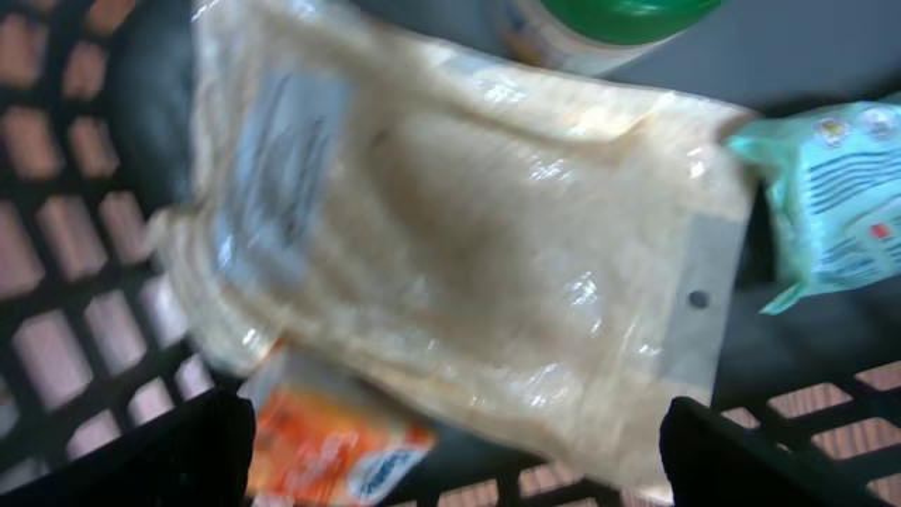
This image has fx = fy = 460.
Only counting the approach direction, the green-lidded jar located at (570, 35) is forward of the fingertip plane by seven centimetres.
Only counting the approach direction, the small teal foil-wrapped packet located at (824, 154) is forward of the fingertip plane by nine centimetres.
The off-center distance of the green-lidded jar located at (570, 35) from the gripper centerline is three centimetres right.
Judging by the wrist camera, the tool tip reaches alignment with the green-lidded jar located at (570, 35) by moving up.
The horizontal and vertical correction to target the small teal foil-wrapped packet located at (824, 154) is thirteen centimetres right and three centimetres up.
